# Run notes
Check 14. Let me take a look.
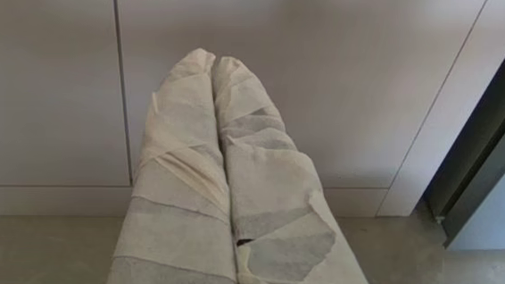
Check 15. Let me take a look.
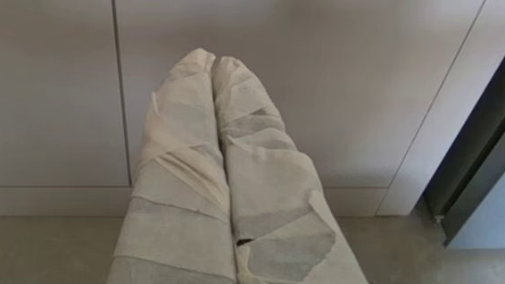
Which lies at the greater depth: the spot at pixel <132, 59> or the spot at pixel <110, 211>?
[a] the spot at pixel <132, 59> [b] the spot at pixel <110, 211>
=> [b]
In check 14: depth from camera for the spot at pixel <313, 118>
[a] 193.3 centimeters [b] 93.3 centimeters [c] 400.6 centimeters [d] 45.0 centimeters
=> [b]
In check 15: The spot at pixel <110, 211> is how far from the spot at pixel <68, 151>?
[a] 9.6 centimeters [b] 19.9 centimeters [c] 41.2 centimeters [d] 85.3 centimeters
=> [b]
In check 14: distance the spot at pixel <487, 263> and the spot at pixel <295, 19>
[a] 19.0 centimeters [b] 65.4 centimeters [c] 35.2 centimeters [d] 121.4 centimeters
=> [b]
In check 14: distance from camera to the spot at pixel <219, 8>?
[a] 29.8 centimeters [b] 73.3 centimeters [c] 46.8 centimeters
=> [b]
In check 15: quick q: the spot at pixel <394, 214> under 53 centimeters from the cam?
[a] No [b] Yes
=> [a]
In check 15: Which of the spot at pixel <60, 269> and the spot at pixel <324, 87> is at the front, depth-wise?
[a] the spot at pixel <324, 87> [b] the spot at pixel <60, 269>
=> [a]
